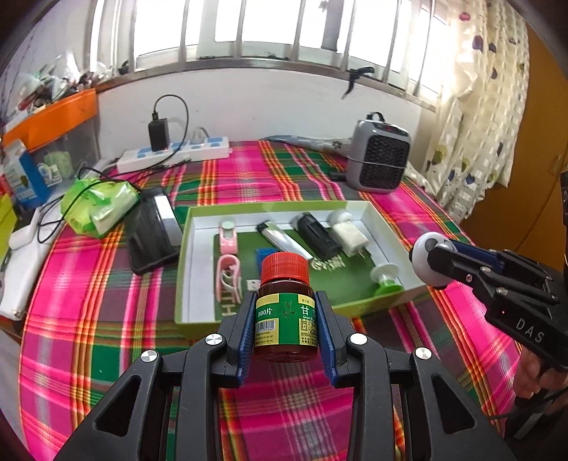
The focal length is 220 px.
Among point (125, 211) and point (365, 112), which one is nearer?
point (125, 211)

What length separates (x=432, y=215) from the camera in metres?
0.363

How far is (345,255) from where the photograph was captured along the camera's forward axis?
0.838 ft

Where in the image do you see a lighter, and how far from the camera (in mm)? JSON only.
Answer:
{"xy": [280, 241], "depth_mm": 245}

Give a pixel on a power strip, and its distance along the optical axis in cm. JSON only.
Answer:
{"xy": [174, 154], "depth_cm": 37.9}

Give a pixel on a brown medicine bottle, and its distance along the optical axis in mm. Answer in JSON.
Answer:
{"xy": [286, 312], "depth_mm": 94}

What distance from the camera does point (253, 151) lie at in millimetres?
459

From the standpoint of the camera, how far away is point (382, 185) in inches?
14.09

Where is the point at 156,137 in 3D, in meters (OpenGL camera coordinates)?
(-0.259, 0.213, -0.358)

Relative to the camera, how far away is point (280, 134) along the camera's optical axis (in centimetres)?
53.0

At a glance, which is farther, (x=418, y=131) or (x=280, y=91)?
(x=418, y=131)

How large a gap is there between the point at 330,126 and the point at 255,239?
451mm

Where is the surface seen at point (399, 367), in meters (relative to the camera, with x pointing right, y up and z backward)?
(0.043, -0.047, -0.062)

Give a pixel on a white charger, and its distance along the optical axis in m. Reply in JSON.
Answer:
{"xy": [350, 236], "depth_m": 0.251}

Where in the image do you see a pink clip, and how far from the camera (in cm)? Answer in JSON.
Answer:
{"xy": [227, 273], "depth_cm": 20.4}

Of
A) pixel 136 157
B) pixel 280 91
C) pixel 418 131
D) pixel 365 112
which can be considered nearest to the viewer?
pixel 136 157

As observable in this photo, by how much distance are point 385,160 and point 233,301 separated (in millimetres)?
322

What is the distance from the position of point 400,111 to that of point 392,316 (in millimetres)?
631

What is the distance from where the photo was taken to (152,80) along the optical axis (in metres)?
0.349

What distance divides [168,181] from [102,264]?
0.642 feet

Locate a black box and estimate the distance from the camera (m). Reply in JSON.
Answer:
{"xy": [318, 236], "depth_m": 0.246}

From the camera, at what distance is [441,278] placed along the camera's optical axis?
0.133 meters

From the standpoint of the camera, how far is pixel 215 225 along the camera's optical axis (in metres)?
0.260
